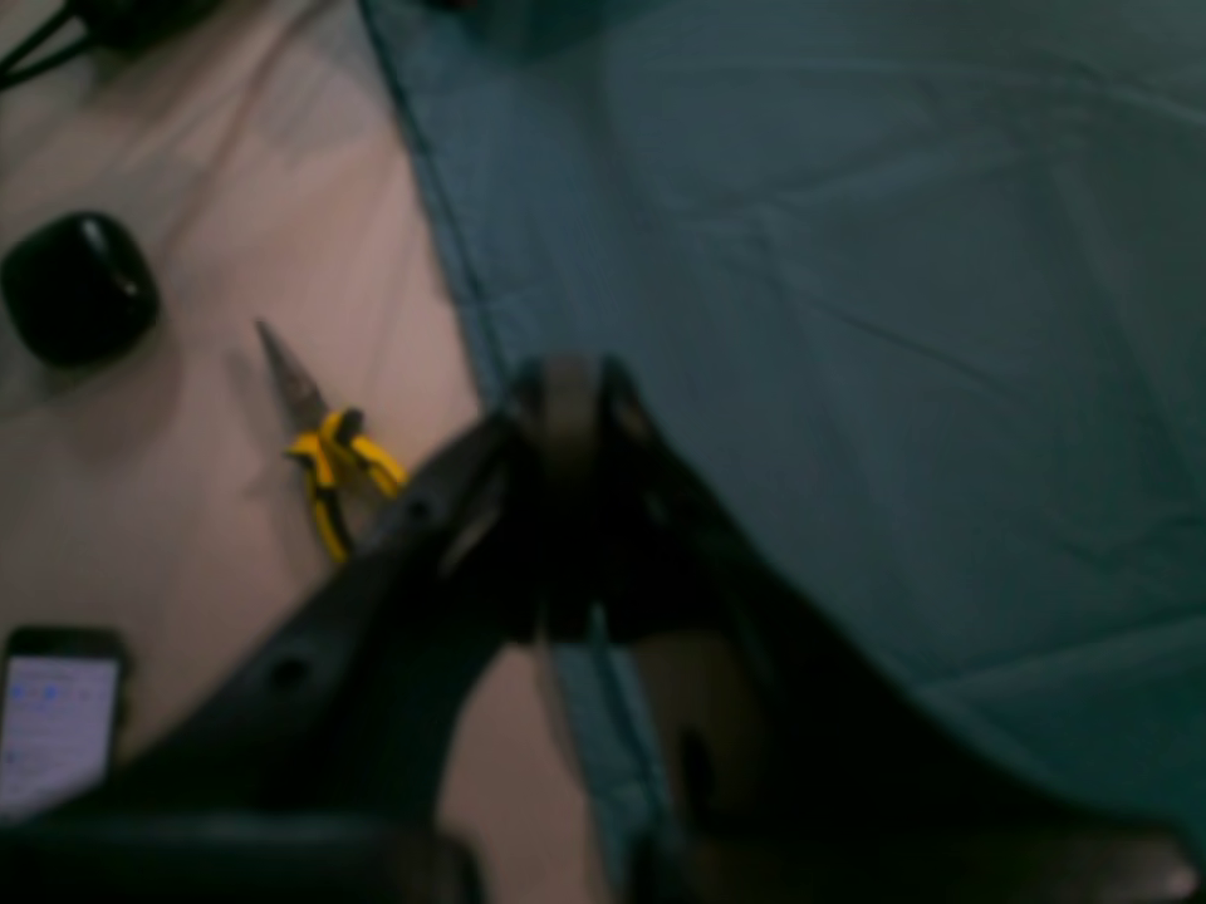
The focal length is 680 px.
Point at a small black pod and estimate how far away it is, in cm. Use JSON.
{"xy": [79, 288], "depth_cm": 37.5}
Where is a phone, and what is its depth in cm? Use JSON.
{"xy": [57, 717], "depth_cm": 38.0}
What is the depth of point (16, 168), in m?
0.432
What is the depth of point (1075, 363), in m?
0.326
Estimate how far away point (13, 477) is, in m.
0.408
